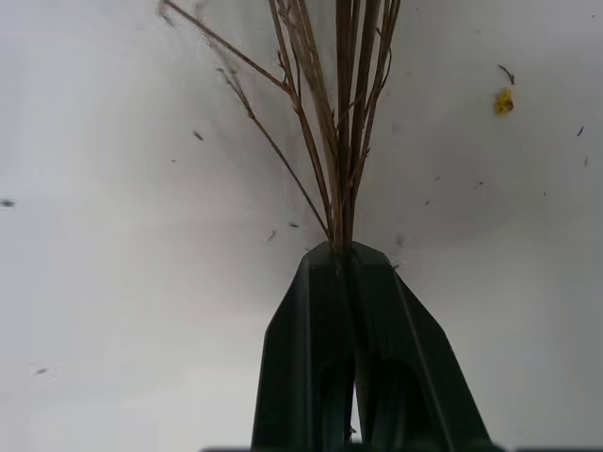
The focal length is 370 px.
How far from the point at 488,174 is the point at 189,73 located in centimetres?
9.4

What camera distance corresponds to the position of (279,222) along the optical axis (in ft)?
0.372

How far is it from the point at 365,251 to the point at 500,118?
60 millimetres

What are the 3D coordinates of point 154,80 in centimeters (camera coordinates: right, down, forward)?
(-4.4, -4.4, 10.9)

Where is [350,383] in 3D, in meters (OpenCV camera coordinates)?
(0.009, 0.028, 0.067)

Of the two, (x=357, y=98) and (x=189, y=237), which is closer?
(x=357, y=98)

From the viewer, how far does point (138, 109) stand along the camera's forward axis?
0.366ft

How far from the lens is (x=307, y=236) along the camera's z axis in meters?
0.113

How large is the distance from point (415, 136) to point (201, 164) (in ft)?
0.211

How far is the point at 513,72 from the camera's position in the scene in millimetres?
106

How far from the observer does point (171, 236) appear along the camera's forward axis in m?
0.118

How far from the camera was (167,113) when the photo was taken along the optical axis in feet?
0.364

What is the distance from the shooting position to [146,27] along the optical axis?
0.106 meters

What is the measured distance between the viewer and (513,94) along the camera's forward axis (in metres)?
0.107

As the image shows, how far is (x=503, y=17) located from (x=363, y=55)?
0.050m

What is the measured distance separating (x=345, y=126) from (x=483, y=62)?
51 millimetres

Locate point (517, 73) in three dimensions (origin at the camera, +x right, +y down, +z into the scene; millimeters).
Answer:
(63, -45, 106)

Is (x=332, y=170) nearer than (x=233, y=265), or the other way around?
(x=332, y=170)

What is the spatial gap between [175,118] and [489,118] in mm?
93

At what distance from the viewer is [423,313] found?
7.2cm
